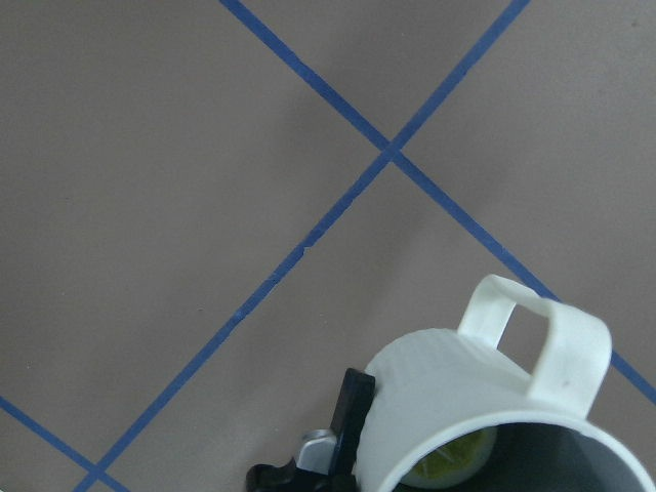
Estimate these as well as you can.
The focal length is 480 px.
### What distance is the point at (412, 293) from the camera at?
0.396 m

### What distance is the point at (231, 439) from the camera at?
0.430 m

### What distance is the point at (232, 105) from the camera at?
0.365 m

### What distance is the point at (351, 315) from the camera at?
0.401 m

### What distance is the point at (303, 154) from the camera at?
0.373 m

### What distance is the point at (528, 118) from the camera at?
0.363 m

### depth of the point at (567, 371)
0.158 m

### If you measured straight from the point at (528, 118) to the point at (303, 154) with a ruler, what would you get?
0.174 m

